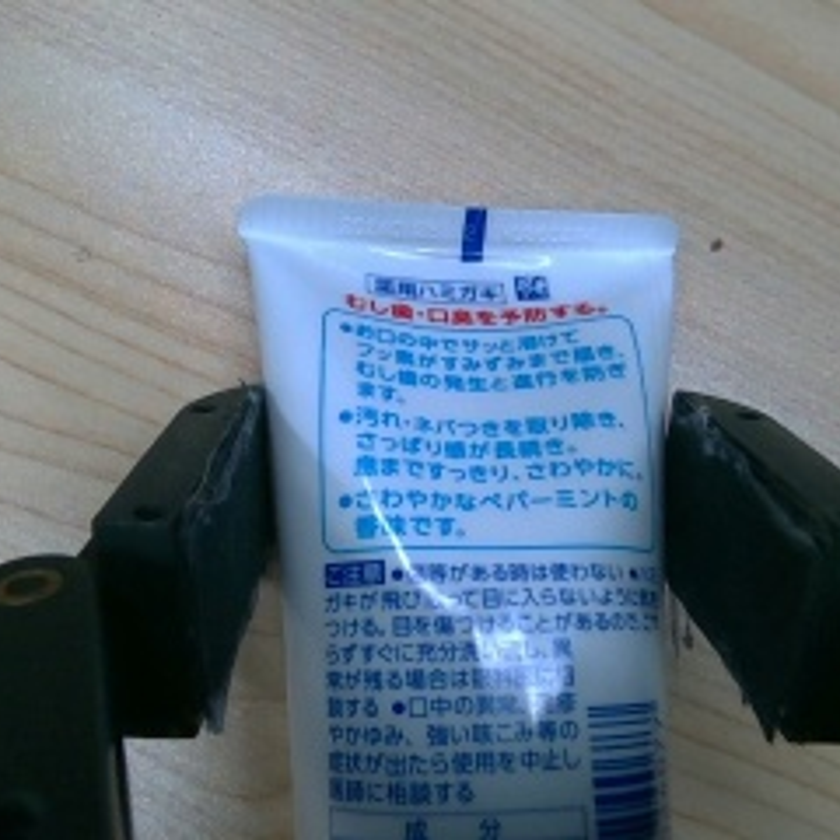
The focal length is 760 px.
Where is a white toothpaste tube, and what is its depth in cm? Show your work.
Location: (470, 526)
Opposite edges: (278, 518), (663, 518)
Span in the image = 663 - 278 = 385 px
Real span ≈ 4.2 cm
Distance = focal length * real span / span in the image = 760 * 4.2 / 385 = 8.3 cm
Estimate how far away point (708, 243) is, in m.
0.12
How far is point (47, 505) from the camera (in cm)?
10.6
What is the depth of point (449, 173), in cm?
11.7
